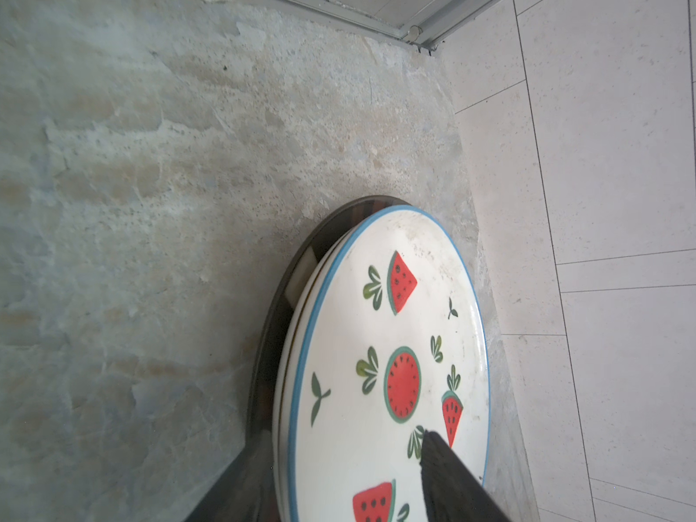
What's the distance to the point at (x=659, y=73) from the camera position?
290 mm.

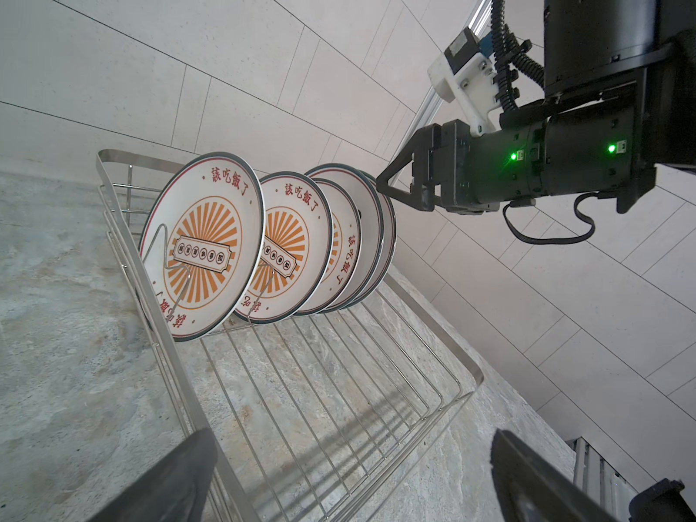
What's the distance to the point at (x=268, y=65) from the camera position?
525 mm.

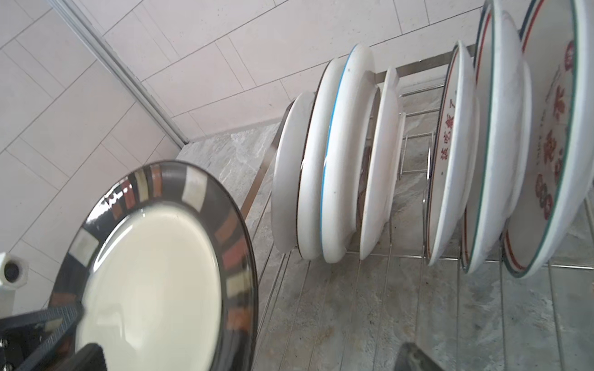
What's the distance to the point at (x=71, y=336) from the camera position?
241 mm.

